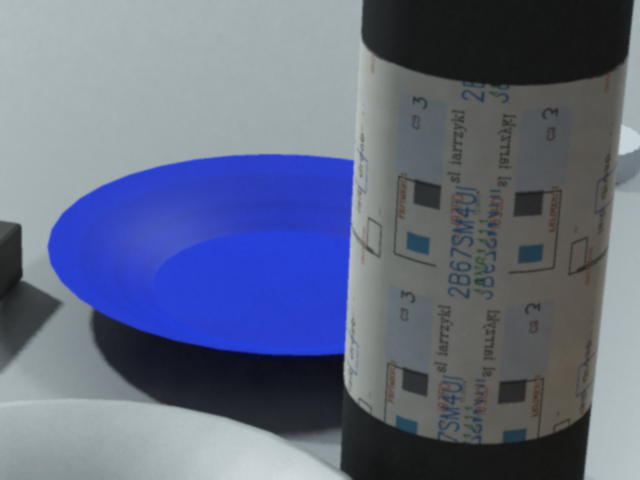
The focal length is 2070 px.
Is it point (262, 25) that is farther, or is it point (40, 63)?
point (262, 25)

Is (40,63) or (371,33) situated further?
(40,63)

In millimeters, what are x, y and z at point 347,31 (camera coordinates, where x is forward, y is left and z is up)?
(1057, -14, 106)

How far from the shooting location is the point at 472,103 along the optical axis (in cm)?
55.7

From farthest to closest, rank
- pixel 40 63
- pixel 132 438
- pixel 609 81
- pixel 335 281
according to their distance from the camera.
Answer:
1. pixel 40 63
2. pixel 335 281
3. pixel 132 438
4. pixel 609 81

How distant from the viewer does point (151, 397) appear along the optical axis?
70.0 centimetres

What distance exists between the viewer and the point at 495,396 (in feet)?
1.95

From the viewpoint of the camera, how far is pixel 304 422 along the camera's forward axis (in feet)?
2.26

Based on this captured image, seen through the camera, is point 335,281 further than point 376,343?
Yes

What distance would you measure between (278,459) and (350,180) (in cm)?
23.1

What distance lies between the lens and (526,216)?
0.57 m

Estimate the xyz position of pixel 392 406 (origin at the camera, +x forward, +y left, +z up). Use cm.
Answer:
(60.5, -2.1, -4.9)

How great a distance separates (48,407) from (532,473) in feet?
0.50

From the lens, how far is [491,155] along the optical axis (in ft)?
1.84

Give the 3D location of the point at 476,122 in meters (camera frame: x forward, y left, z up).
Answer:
(0.559, -0.042, 0.032)

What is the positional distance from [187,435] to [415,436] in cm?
7.6

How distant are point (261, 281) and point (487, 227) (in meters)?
0.22

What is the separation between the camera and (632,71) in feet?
3.34

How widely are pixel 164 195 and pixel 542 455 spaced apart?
0.26 metres

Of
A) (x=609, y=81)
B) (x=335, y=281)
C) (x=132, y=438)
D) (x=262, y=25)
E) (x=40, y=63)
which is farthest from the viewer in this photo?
(x=262, y=25)

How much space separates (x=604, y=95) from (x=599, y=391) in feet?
0.57

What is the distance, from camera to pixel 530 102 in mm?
557

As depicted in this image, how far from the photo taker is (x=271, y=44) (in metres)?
1.03
